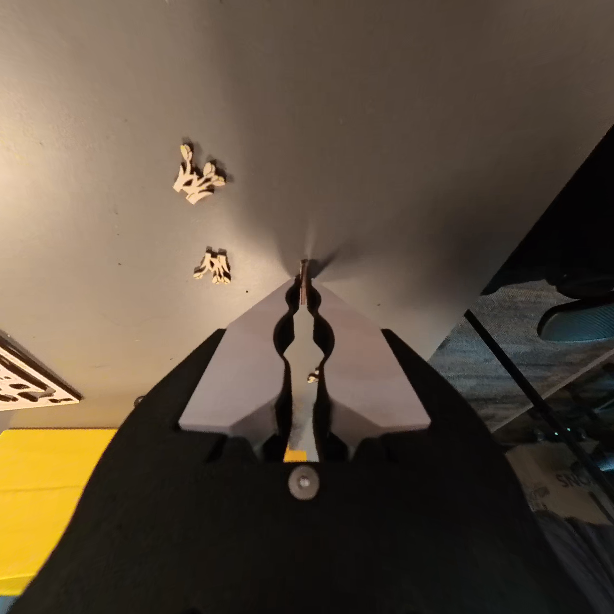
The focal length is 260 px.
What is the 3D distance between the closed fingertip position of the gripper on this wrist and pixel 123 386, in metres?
0.181

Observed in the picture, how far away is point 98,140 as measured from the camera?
0.099 meters

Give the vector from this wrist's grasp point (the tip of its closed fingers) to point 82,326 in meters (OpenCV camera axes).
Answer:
(-0.142, 0.027, 0.011)

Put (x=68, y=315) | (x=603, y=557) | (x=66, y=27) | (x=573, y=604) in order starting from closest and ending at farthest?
(x=573, y=604)
(x=66, y=27)
(x=68, y=315)
(x=603, y=557)

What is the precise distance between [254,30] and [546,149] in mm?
131

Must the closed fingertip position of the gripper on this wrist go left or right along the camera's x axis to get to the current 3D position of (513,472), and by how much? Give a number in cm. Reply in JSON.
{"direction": "right", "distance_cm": 4.4}

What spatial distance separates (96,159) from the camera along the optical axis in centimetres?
10.3

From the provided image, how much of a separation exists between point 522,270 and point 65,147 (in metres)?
0.401

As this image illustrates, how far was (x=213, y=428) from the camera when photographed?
0.064 meters

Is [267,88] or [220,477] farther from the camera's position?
[267,88]

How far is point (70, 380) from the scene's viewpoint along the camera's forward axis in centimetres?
19.9

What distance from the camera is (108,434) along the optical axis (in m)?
0.253

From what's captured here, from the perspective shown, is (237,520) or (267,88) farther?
(267,88)

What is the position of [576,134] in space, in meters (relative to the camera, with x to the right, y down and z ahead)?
(0.118, -0.075, 0.113)

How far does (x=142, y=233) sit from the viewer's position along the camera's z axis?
126mm

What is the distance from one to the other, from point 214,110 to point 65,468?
0.998 ft

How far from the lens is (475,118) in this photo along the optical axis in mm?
106

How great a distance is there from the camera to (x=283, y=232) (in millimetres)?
132

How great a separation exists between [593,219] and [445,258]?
0.195m

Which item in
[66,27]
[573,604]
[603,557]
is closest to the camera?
[573,604]

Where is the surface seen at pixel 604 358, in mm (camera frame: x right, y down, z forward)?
(1994, 348, 1724)

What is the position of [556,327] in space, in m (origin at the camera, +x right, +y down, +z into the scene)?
(0.366, 0.030, 0.379)

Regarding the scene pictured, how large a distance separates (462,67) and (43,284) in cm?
21.8

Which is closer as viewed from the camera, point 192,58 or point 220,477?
point 220,477

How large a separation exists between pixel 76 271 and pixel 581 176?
0.368m

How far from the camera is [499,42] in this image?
0.090 m

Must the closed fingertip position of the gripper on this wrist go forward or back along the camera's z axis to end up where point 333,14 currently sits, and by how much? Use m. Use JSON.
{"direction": "back", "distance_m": 0.070}
